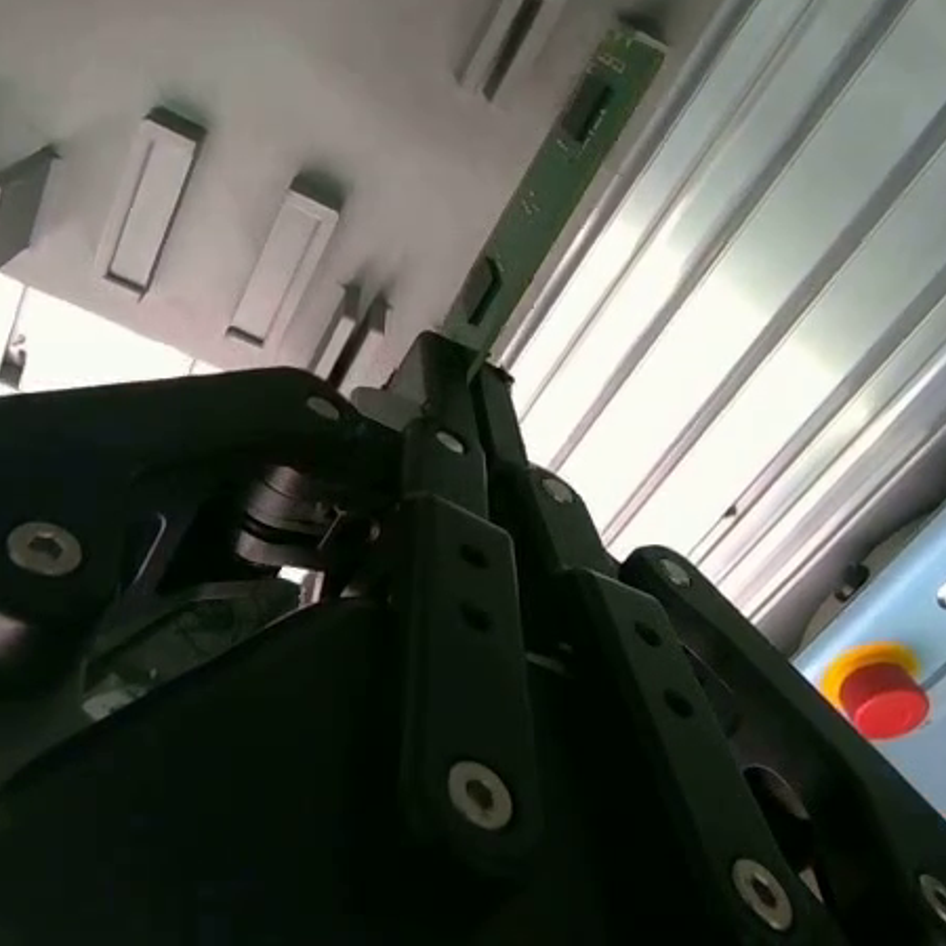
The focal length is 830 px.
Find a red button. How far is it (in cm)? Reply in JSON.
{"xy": [883, 701], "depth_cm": 31.4}
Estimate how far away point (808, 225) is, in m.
0.28
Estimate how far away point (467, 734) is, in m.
0.07
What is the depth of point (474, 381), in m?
0.16
